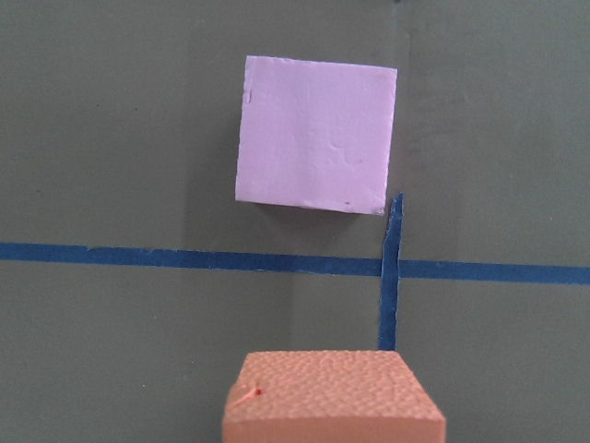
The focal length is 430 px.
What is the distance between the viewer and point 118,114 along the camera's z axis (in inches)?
9.18

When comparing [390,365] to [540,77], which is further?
[540,77]

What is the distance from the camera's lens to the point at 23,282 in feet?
0.773

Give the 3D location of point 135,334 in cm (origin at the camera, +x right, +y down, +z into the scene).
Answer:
(-8.8, 6.1, 23.7)

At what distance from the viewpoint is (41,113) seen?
23.3 cm

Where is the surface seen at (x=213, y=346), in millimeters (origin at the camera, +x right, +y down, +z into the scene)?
(-45, 68, 237)

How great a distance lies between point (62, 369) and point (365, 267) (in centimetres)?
17.8

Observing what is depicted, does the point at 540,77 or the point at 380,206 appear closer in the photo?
the point at 380,206

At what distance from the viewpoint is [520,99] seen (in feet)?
0.765

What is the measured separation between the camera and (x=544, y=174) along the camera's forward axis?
0.235 meters

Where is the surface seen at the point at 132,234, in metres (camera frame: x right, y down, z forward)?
(-0.089, 0.006, 0.235)

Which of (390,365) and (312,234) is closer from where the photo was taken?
(390,365)

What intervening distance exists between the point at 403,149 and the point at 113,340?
0.191m

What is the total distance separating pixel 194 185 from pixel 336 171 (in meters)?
0.092

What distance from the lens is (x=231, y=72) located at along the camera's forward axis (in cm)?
23.3

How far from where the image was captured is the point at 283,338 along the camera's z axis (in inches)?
9.33

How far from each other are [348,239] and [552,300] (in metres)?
0.118

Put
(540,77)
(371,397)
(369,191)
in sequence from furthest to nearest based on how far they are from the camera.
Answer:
(540,77) → (369,191) → (371,397)

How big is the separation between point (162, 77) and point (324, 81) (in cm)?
10.4

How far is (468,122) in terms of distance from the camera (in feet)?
0.766

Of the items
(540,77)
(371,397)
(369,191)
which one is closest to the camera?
(371,397)

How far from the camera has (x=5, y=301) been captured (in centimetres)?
23.6
